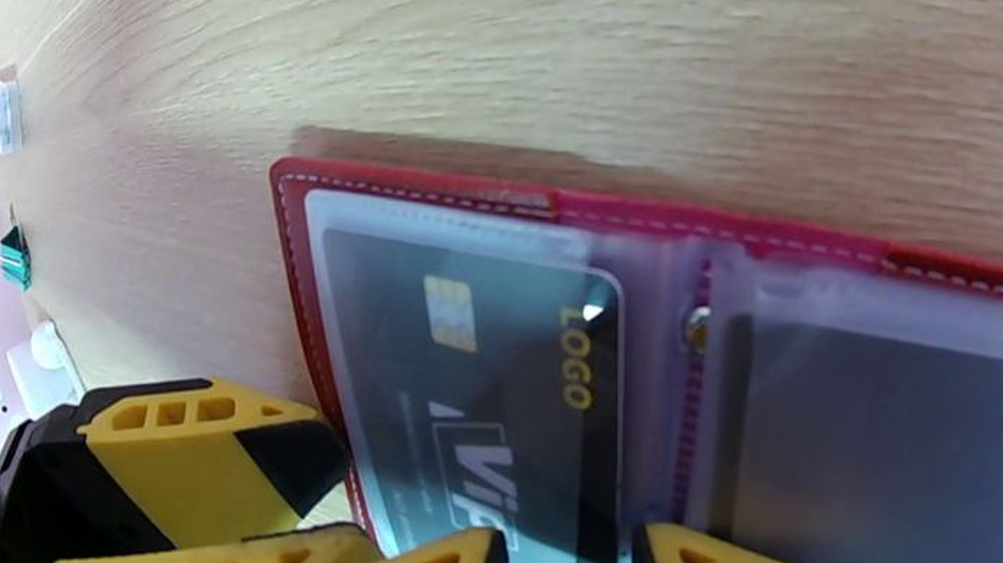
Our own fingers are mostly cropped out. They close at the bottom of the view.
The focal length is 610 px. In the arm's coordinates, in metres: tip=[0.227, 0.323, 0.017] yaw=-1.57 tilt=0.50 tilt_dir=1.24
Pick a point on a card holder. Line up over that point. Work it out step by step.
Card holder: pixel (564, 368)
Where the gripper would land: (591, 529)
Error right in the image ≈ -0.004 m
Error up in the image ≈ 0.032 m
Image right, in the arm's axes = (cos(yaw), sin(yaw)) = (cos(-1.57), sin(-1.57)) = (0.001, -1.000)
Image up, in the arm's axes = (-sin(yaw), cos(yaw)) = (1.000, 0.001)
Move = error right × image right + error up × image up = -0.004 × (0.001, -1.000) + 0.032 × (1.000, 0.001) = (0.032, 0.004) m
Target = tip + move = (0.227, 0.323) + (0.032, 0.004) = (0.259, 0.327) m
Length of the move = √(0.032² + 0.004²) = 0.032 m
Lined up before the move (within 0.02 m)? 0.032 ≥ 0.02, so no
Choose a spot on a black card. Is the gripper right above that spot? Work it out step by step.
Black card: pixel (483, 363)
Where the gripper would land: (591, 529)
Error right in the image ≈ -0.018 m
Error up in the image ≈ 0.029 m
Image right, in the arm's axes = (cos(yaw), sin(yaw)) = (cos(-1.57), sin(-1.57)) = (0.001, -1.000)
Image up, in the arm's axes = (-sin(yaw), cos(yaw)) = (1.000, 0.001)
Move = error right × image right + error up × image up = -0.018 × (0.001, -1.000) + 0.029 × (1.000, 0.001) = (0.029, 0.018) m
Target = tip + move = (0.227, 0.323) + (0.029, 0.018) = (0.256, 0.341) m
Length of the move = √(0.029² + 0.018²) = 0.034 m
Lined up (within 0.02 m)? 0.034 ≥ 0.02, so no
